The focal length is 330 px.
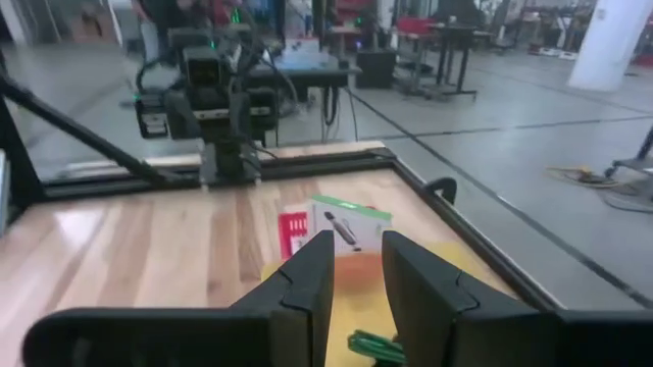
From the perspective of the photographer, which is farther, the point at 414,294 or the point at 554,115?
the point at 554,115

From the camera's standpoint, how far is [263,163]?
0.72 meters

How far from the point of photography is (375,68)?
4283 mm

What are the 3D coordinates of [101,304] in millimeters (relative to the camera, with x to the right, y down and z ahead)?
(-272, 144, 396)

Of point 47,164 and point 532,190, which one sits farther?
point 532,190

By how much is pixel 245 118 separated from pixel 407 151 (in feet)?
8.49

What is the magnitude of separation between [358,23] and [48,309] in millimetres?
4330

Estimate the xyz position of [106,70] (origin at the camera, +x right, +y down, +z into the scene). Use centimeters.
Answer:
(-242.7, -125.7, 362.0)

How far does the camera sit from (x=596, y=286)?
1.66m

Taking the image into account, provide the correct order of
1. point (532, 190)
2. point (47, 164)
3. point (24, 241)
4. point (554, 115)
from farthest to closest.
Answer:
point (554, 115) → point (532, 190) → point (47, 164) → point (24, 241)

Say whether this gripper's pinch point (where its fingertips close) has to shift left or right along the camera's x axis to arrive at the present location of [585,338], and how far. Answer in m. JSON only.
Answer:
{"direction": "right", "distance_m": 0.018}

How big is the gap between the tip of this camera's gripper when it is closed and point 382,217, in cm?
32.5

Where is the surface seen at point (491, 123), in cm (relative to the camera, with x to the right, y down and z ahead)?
(180.7, -67.1, 363.1)

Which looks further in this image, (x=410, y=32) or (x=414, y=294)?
(x=410, y=32)

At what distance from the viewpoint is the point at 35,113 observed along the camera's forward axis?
537mm

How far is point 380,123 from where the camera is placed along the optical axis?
348.0 cm

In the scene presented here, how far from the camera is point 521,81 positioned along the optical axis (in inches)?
184.33

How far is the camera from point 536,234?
2010 millimetres

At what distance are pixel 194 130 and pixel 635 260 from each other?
2.39m

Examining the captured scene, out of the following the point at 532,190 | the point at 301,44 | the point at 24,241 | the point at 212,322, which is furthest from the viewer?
the point at 532,190

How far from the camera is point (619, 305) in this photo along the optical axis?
157.1cm

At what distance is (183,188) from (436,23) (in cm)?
454.3

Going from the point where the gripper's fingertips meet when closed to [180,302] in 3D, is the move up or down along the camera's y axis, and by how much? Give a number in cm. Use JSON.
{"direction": "down", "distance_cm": 12.6}

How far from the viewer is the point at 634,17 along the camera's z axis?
12.220 ft

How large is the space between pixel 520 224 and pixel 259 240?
2.07 metres

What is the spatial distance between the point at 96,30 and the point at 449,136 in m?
3.95

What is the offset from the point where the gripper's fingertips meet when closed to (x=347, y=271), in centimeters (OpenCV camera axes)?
(1.6, 9.5, 32.5)
